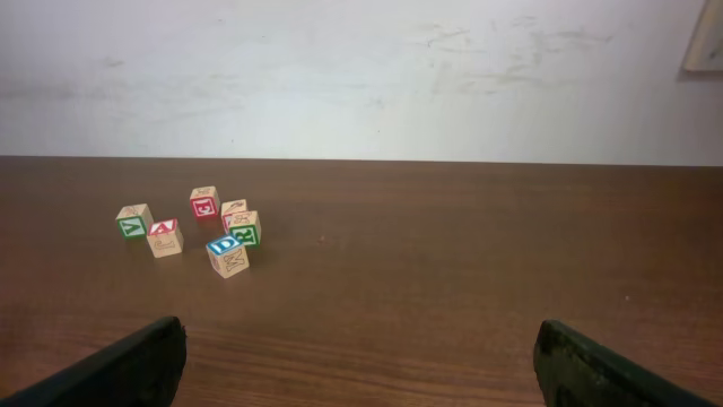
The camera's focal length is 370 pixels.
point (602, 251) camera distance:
39 cm.
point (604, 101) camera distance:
54 cm.
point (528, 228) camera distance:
44 cm.
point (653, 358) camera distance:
28 cm.
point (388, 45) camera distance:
55 cm.
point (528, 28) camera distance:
51 cm.
